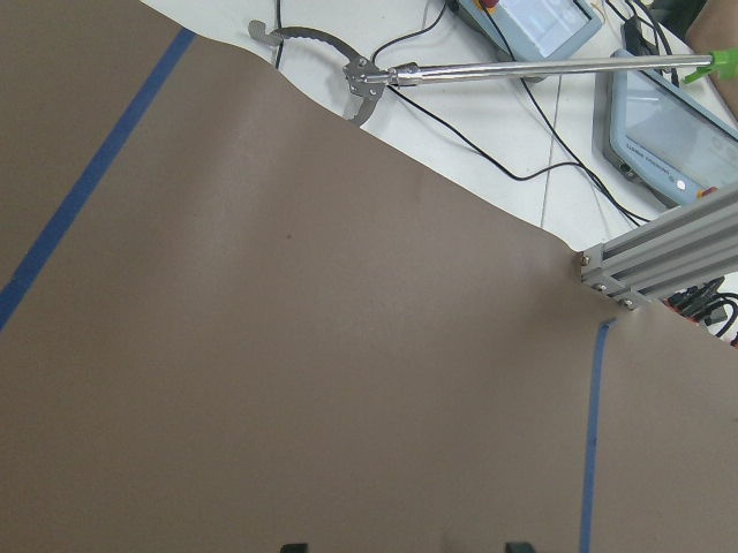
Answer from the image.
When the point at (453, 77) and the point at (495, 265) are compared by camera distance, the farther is the point at (453, 77).
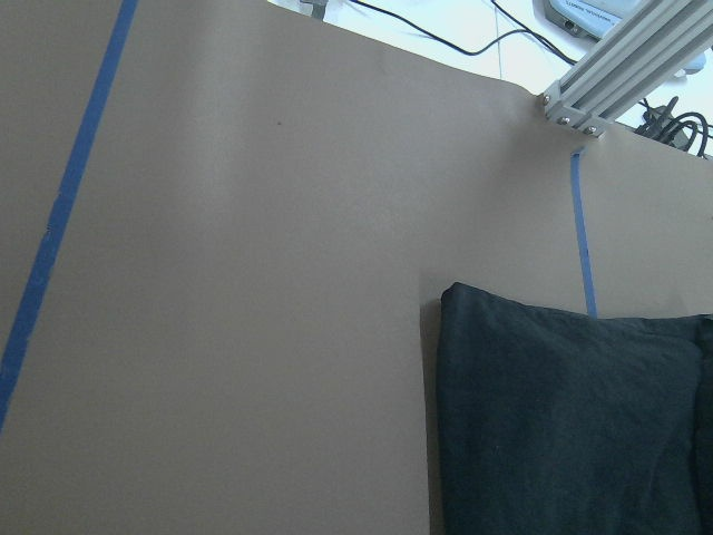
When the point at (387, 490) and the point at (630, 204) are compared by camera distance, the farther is the point at (630, 204).
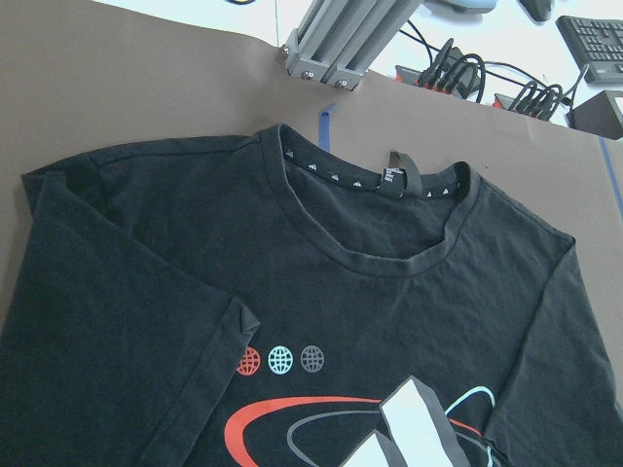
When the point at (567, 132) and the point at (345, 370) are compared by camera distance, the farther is the point at (567, 132).
